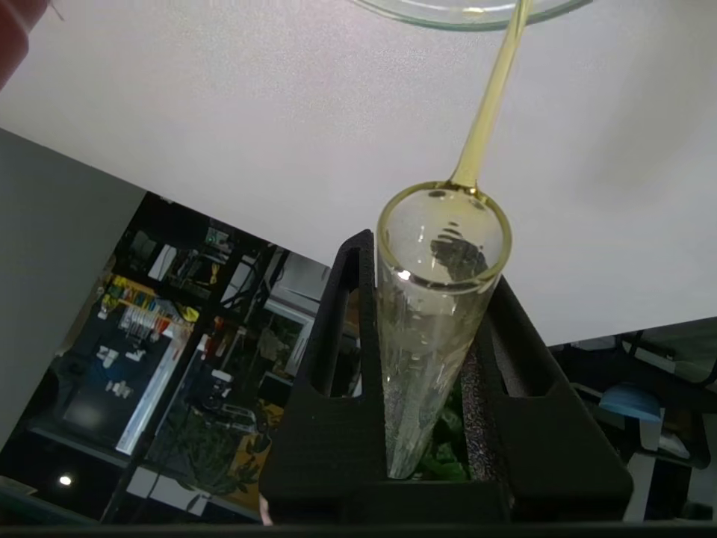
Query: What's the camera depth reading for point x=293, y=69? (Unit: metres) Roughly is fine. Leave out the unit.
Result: 0.21
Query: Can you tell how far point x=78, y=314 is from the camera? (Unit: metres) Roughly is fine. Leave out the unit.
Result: 0.84
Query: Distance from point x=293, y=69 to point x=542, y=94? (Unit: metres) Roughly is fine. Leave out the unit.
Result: 0.10
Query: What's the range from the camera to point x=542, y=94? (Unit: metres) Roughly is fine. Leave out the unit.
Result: 0.16
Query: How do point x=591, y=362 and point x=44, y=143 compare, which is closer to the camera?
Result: point x=44, y=143
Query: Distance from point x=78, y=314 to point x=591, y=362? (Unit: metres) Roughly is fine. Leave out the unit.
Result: 1.63
